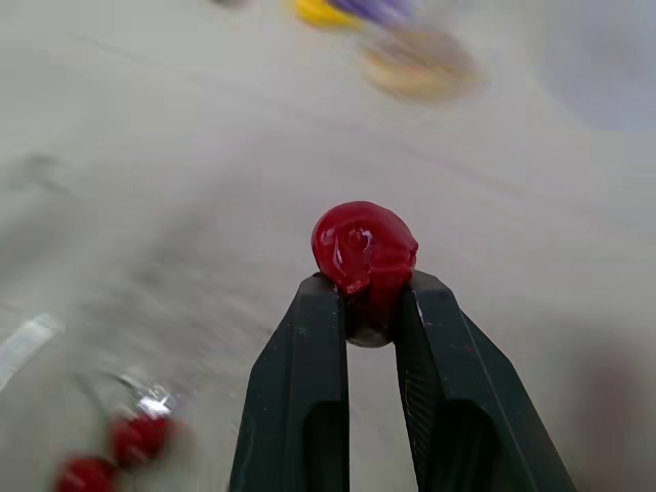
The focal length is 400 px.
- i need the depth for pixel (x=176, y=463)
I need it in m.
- 0.216 meters
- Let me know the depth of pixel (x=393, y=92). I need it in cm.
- 35.8 centimeters
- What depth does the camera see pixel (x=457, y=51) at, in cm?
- 37.7 centimeters
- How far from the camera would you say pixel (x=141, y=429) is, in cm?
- 22.7 centimeters
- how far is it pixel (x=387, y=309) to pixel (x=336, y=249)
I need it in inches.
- 0.6 inches
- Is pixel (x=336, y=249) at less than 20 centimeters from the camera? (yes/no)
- yes
